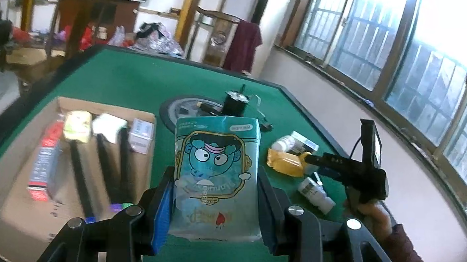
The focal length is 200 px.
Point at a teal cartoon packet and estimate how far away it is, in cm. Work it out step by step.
Location: (216, 178)
Edge pixels: (174, 177), (257, 179)
Size in pixels = √((257 − 174)² + (179 − 177)²) = 83 px
Real size ≈ 4.3 cm
Distance from the camera = focal length × real size / size in pixels = 200 × 4.3 / 83 = 10.4 cm
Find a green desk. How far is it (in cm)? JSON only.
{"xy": [131, 85], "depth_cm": 49.2}
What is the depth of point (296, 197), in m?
0.323
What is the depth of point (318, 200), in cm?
30.8
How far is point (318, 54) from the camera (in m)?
1.755
